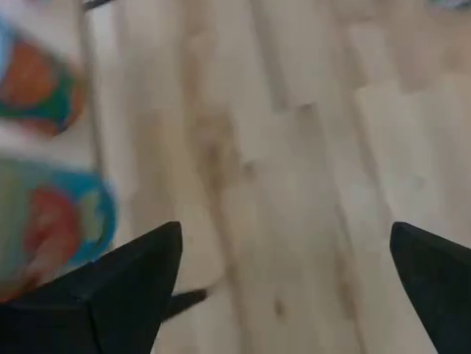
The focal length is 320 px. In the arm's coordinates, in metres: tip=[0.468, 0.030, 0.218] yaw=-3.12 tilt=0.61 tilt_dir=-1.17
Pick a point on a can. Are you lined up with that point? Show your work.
Can: pixel (8, 80)
Spot straight below the gripper: (326, 244)
Gap right in the picture ≈ -0.158 m
Gap up in the picture ≈ 0.087 m
Picture right, in the arm's axes = (cos(yaw), sin(yaw)) = (cos(-3.12), sin(-3.12)) = (-1.000, -0.022)
Picture up, in the arm's axes = (-sin(yaw), cos(yaw)) = (0.022, -1.000)
Move = gap right × picture right + gap up × picture up = -0.158 × (-1.000, -0.022) + 0.087 × (0.022, -1.000) = (0.160, -0.084) m
Target = tip + move = (0.468, 0.030) + (0.160, -0.084) = (0.628, -0.054) m
Distance to move = √(0.160² + (-0.084)²) = 0.181 m
Lined up (within 0.02 m)? 0.181 ≥ 0.02, so no
